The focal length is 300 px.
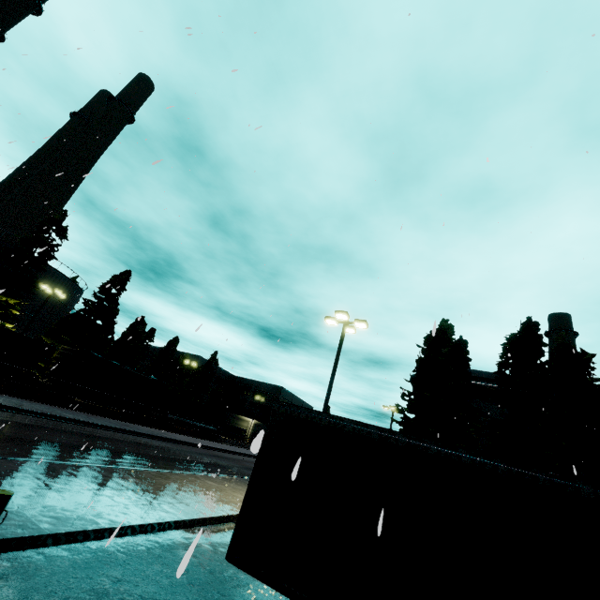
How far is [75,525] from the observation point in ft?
21.3

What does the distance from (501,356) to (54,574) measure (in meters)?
21.7

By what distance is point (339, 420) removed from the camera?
5.36 m

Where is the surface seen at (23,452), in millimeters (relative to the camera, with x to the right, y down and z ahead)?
(-10382, 5729, 11281)

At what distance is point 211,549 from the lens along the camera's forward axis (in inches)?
313

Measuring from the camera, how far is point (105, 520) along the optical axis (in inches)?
283

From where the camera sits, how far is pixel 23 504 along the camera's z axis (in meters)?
6.66

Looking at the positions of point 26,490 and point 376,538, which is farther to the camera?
point 26,490

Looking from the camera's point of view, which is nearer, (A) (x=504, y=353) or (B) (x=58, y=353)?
(A) (x=504, y=353)

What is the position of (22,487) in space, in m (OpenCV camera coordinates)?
(-6.92, 4.70, 7.50)

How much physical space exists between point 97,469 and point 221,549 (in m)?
6.20

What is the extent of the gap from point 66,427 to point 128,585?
1833 centimetres

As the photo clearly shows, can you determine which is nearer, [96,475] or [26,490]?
[26,490]

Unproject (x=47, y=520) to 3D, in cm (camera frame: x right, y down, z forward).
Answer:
(-531, 464, 630)

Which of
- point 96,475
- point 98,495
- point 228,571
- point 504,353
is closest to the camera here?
point 228,571

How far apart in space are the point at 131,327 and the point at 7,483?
59.8 metres

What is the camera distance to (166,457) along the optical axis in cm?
2012

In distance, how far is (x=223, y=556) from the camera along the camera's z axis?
7.80 m

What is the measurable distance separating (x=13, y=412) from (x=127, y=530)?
662 inches

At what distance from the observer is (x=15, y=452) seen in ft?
36.0

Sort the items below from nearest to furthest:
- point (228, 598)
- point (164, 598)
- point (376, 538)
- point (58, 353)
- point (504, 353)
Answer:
point (376, 538) → point (164, 598) → point (228, 598) → point (504, 353) → point (58, 353)

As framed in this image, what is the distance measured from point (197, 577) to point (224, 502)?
21.4 feet

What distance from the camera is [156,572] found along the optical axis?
608 centimetres
